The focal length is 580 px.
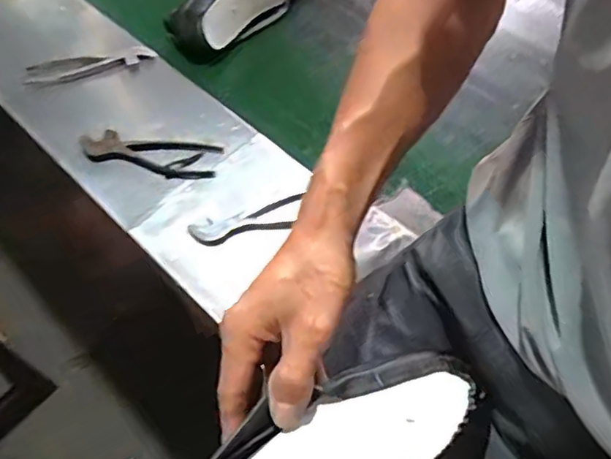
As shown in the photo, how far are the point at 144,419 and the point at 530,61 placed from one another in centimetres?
109.9

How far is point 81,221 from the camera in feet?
5.03

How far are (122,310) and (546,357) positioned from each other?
1.23 m

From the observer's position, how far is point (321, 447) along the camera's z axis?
1.178 ft

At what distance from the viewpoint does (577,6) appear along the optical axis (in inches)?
11.53

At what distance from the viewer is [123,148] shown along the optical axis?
30.73 inches

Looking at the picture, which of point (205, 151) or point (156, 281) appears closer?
point (205, 151)

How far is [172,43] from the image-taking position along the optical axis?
917 millimetres

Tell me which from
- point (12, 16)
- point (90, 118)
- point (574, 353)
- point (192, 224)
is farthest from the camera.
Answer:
point (12, 16)

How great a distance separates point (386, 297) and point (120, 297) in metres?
1.08

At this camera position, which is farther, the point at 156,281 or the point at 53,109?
the point at 156,281

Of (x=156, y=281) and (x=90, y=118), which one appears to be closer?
(x=90, y=118)

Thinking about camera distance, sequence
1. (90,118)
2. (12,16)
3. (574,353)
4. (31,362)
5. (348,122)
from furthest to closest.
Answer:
(31,362)
(12,16)
(90,118)
(348,122)
(574,353)

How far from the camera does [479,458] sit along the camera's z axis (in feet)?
1.32

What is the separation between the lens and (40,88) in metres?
0.85

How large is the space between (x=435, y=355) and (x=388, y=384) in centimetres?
5.4

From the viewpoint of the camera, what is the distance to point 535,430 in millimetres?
374

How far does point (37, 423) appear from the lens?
1274 millimetres

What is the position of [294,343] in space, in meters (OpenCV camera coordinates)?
(-0.007, 0.068, 0.345)

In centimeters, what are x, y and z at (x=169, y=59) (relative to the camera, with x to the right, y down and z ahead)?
(-20.9, -26.0, 88.2)

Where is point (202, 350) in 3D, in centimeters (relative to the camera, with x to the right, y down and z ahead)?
(-26.3, 30.7, 146.4)

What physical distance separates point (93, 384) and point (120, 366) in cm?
7.0

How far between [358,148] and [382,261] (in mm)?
243
